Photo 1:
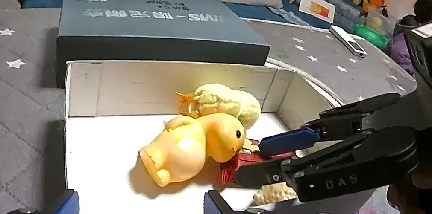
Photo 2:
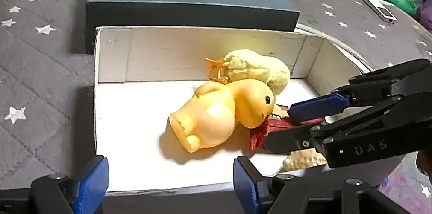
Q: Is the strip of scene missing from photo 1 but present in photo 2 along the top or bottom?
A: bottom
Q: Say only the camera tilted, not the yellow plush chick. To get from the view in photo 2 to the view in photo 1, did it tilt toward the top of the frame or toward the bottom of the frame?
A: toward the top of the frame
